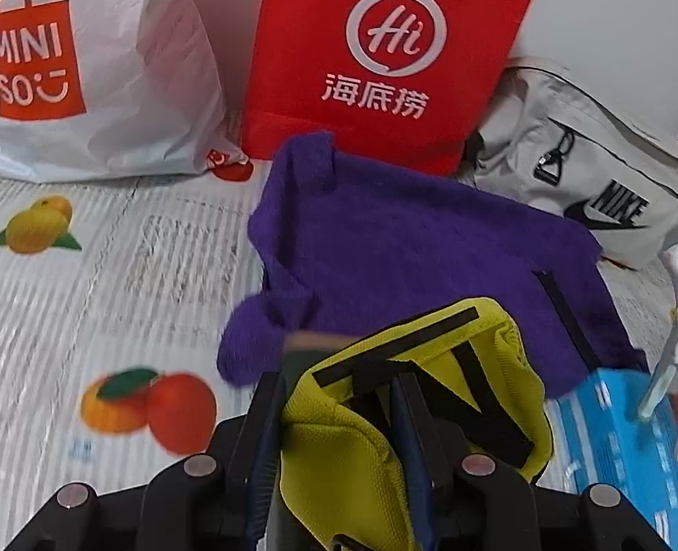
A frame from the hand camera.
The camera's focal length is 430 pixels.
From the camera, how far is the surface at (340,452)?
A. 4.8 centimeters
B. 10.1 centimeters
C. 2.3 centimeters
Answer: B
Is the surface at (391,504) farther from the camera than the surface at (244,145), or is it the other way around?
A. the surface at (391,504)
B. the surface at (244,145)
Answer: B
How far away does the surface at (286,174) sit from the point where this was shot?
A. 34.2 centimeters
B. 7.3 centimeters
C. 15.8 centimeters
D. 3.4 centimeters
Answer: A
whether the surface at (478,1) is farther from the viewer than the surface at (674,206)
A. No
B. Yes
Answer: A
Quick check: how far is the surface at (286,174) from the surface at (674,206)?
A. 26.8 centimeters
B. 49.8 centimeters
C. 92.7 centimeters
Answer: B
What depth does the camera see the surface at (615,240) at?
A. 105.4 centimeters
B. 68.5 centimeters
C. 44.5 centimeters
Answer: C
